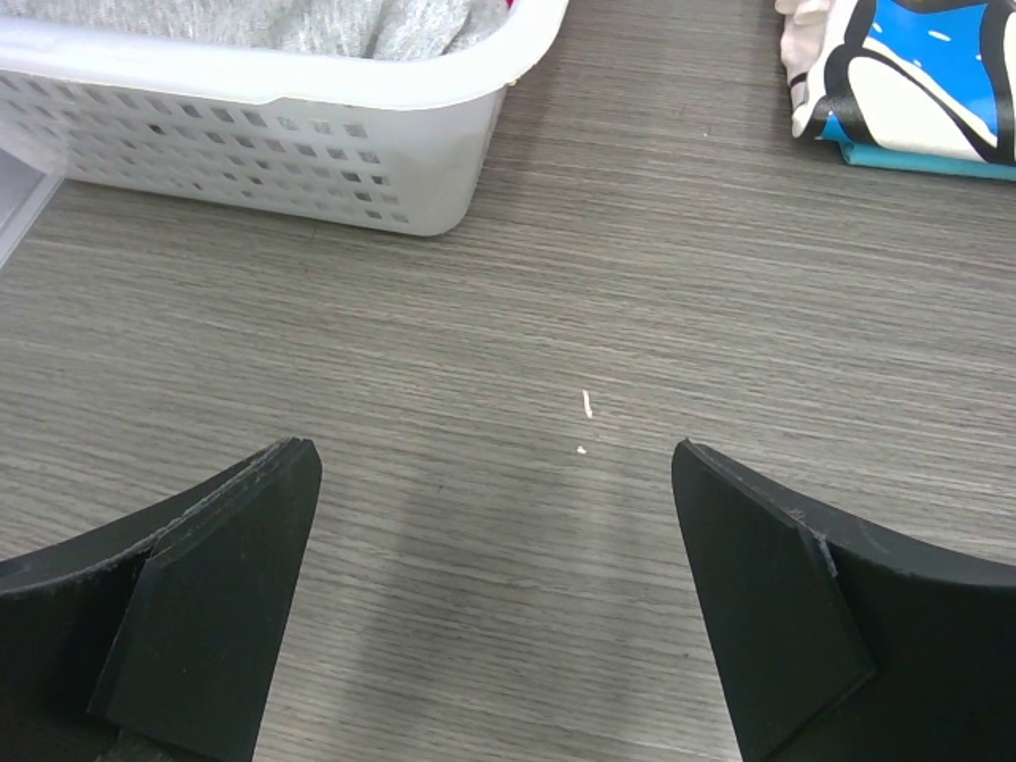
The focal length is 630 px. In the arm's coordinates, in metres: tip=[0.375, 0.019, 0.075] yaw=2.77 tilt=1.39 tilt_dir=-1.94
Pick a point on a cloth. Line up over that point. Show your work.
Cloth: pixel (392, 30)
Where the gripper would land: (502, 530)
Offset right in the picture ≈ -0.030 m
Offset up in the picture ≈ 0.127 m
Picture right, in the arm's axes = (cos(yaw), sin(yaw)) = (cos(2.77), sin(2.77)) = (-0.932, 0.363)
Picture up, in the arm's axes = (-sin(yaw), cos(yaw)) = (-0.363, -0.932)
Move = offset right · picture right + offset up · picture up = -0.030 · (-0.932, 0.363) + 0.127 · (-0.363, -0.932) = (-0.018, -0.129) m
New position = tip + move = (0.375, 0.019) + (-0.018, -0.129) = (0.357, -0.110) m
Length of the move = √((-0.018)² + (-0.129)²) = 0.130 m
Lined up before the move (within 0.02 m)? 0.130 ≥ 0.02, so no
